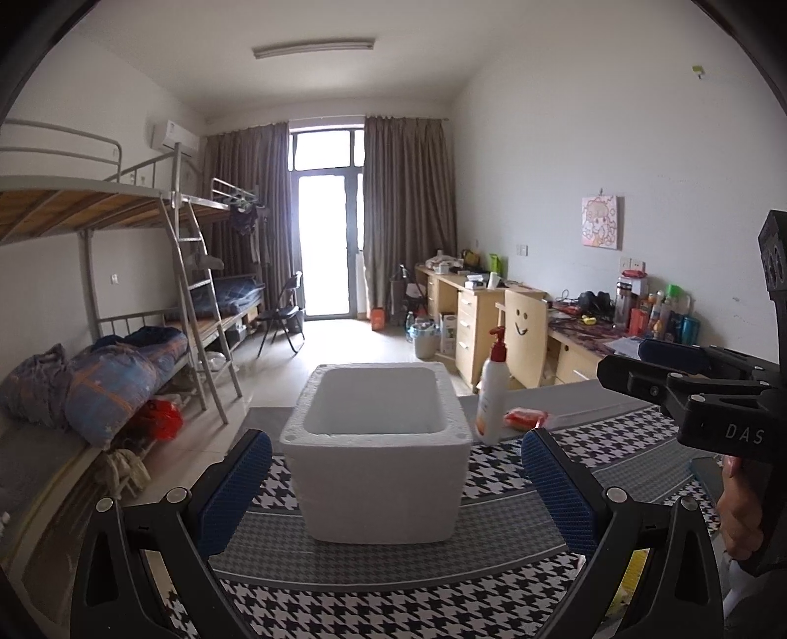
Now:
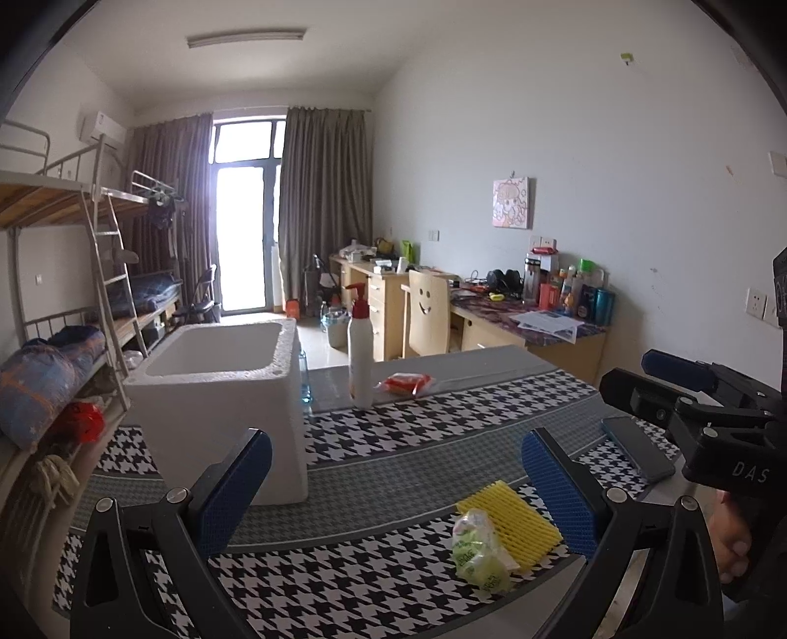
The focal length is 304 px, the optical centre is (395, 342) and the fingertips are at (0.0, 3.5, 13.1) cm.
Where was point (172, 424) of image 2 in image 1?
[337, 481]
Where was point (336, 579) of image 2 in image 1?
[480, 609]
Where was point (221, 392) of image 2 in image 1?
[403, 456]
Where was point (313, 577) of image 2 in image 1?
[460, 609]
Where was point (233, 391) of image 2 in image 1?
[417, 455]
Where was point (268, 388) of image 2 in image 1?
[453, 452]
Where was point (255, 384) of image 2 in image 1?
[441, 449]
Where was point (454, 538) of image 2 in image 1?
[581, 571]
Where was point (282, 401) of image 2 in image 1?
[462, 463]
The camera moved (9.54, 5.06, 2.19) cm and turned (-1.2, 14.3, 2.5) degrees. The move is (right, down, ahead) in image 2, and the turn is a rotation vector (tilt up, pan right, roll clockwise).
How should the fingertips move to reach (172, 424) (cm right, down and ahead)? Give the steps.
Match in image 1: (337, 481)
Lens distortion: too large to triangulate
Depth ≈ 21.6 cm
Right of the camera ≈ -20.5 cm
Down from the camera ≈ 7.5 cm
Offset = (right, down, depth) - fingertips = (-20.5, 7.5, 21.6) - (0.0, 3.5, 13.1) = (-20.5, 4.0, 8.5) cm
Would closing now pinch that exact spot? no
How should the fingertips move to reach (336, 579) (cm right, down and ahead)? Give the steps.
Match in image 1: (480, 609)
Lens distortion: too large to triangulate
Depth ≈ 20.5 cm
Right of the camera ≈ -5.3 cm
Down from the camera ≈ 21.0 cm
Offset = (right, down, depth) - fingertips = (-5.3, 21.0, 20.5) - (0.0, 3.5, 13.1) = (-5.3, 17.5, 7.4) cm
Would closing now pinch that exact spot? no
